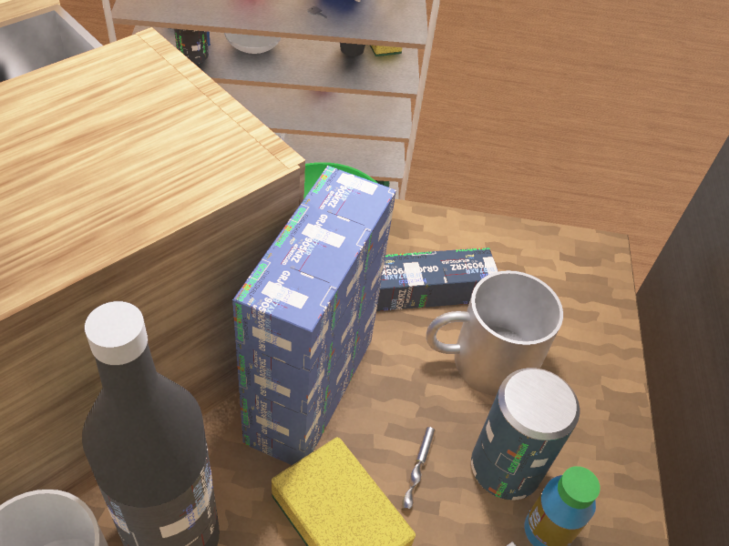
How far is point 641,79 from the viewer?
2.628m

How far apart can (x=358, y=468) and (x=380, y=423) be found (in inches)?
2.91

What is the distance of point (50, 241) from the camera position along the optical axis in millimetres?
500

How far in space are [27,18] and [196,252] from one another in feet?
1.137

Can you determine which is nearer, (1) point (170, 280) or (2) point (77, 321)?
(2) point (77, 321)

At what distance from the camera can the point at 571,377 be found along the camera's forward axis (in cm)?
77.2

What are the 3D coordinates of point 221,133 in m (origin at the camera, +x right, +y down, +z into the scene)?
(-0.109, -0.107, 0.584)

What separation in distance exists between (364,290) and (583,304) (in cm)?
31.0

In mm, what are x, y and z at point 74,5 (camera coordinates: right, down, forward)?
(-998, -923, 2616)

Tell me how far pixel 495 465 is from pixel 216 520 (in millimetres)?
235

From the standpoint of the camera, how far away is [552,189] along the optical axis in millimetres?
2225

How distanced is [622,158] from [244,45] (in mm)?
1215

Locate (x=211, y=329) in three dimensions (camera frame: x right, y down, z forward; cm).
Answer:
(-12.5, 4.7, 62.5)

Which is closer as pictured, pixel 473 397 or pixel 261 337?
pixel 261 337

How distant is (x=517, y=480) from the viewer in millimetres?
647

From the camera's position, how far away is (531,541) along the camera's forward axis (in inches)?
25.81

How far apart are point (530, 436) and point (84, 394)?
0.339m

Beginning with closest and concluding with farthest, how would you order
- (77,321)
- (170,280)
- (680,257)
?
(77,321) < (170,280) < (680,257)

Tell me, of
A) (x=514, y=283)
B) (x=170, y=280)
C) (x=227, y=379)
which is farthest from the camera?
(x=514, y=283)

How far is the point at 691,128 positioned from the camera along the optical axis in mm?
2473

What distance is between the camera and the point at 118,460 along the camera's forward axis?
18.14 inches

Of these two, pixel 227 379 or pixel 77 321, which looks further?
pixel 227 379

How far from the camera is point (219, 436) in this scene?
69.6 cm
